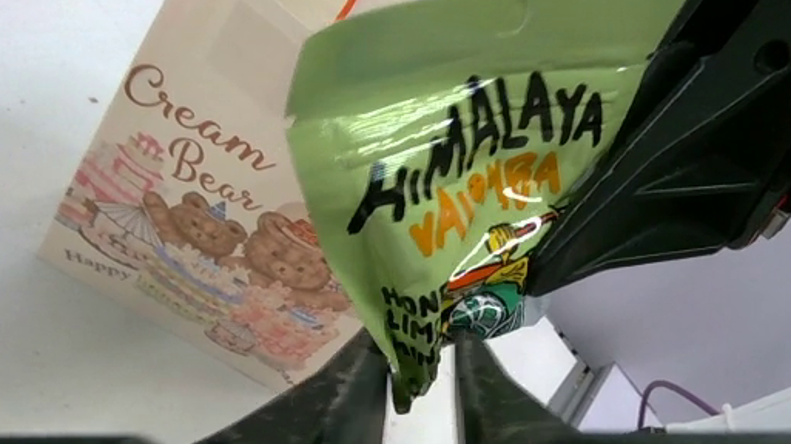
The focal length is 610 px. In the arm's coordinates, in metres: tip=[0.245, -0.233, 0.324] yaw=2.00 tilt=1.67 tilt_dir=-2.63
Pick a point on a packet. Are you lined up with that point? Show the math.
Packet: at (469, 159)
Spot straight below the gripper: (420, 340)
Gap right in the image ≈ -0.022 m (as if seen from straight overhead; perspective puts the point's pixel right of the landing spot)
Gap up in the image ≈ 0.008 m
Image right, in the arm's axes = (cos(yaw), sin(yaw)) = (cos(2.00), sin(2.00)) = (-0.416, 0.909)
Image up, in the arm's axes = (-sin(yaw), cos(yaw)) = (-0.909, -0.416)
Move = gap right × image right + gap up × image up = -0.022 × (-0.416, 0.909) + 0.008 × (-0.909, -0.416) = (0.002, -0.023) m
New position = tip + move = (0.245, -0.233) + (0.002, -0.023) = (0.247, -0.256) m
Length of the move = √(0.002² + (-0.023)²) = 0.023 m
Lined up (within 0.02 m)? 0.023 ≥ 0.02, so no
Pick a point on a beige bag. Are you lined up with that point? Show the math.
Beige bag: at (190, 144)
Spot straight below the gripper: (420, 340)
Gap right in the image ≈ -0.064 m
Gap up in the image ≈ 0.184 m
Image right, in the arm's axes = (cos(yaw), sin(yaw)) = (cos(2.00), sin(2.00)) = (-0.416, 0.909)
Image up, in the arm's axes = (-sin(yaw), cos(yaw)) = (-0.909, -0.416)
Move = gap right × image right + gap up × image up = -0.064 × (-0.416, 0.909) + 0.184 × (-0.909, -0.416) = (-0.141, -0.135) m
New position = tip + move = (0.245, -0.233) + (-0.141, -0.135) = (0.104, -0.368) m
Length of the move = √((-0.141)² + (-0.135)²) = 0.195 m
Lined up (within 0.02 m)? 0.195 ≥ 0.02, so no
